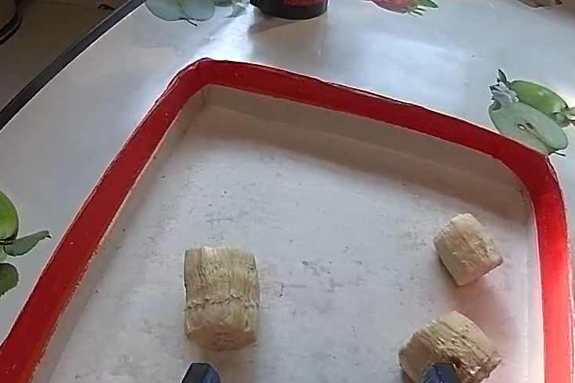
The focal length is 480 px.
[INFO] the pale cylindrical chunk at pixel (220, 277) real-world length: 3.9 cm.
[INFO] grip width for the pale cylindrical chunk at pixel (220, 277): 2.7 cm.
